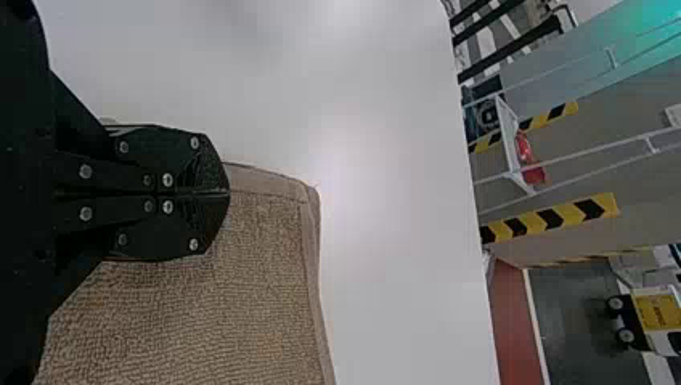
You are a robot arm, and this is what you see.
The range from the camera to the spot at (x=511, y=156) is 1.83 m.
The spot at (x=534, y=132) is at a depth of 2.16 m.
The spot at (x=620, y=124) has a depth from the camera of 1.81 m.
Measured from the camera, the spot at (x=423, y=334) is 0.34 m away.
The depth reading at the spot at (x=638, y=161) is 1.67 m.
